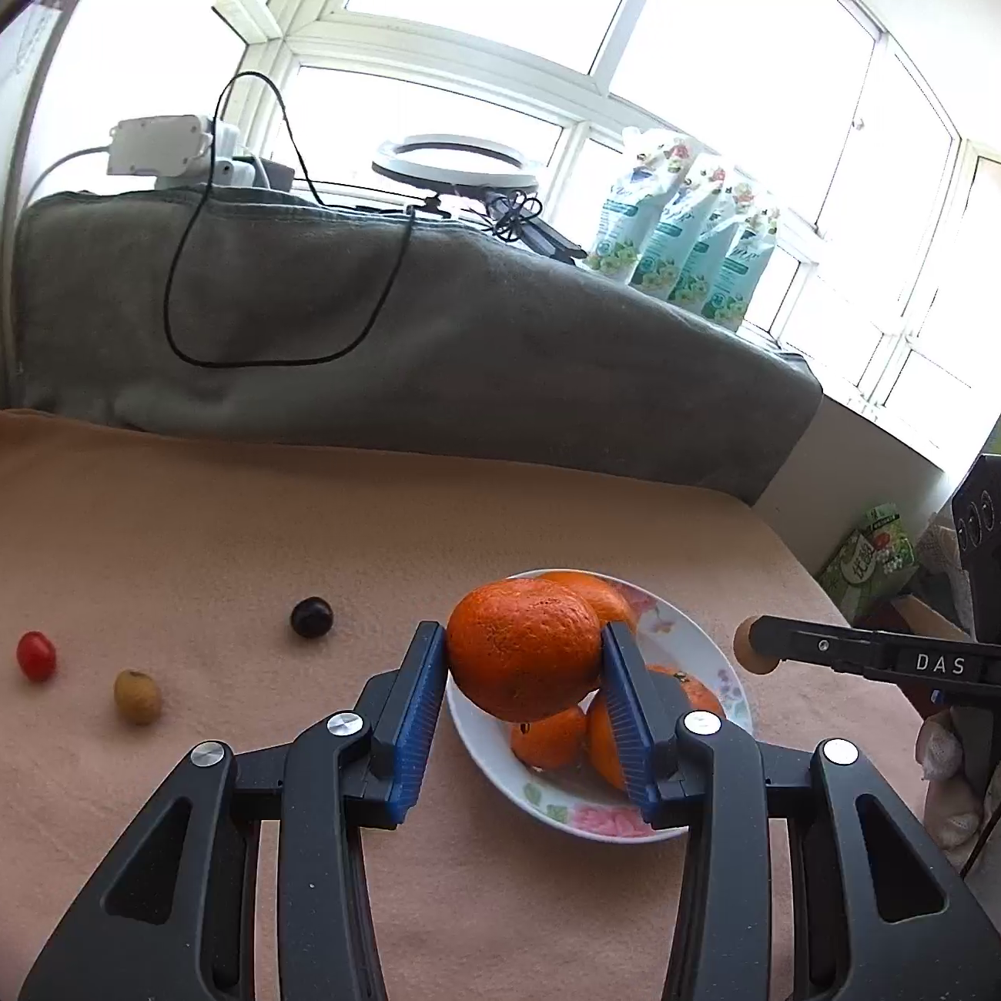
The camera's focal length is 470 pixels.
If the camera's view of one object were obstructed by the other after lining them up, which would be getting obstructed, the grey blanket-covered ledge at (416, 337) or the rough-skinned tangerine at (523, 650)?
The grey blanket-covered ledge

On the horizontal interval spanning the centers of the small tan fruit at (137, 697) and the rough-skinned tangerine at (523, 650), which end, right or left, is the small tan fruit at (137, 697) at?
Left

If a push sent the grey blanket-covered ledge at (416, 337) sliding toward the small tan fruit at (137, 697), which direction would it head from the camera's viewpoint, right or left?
Left

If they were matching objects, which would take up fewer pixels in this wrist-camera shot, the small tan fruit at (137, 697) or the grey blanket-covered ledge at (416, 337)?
The grey blanket-covered ledge

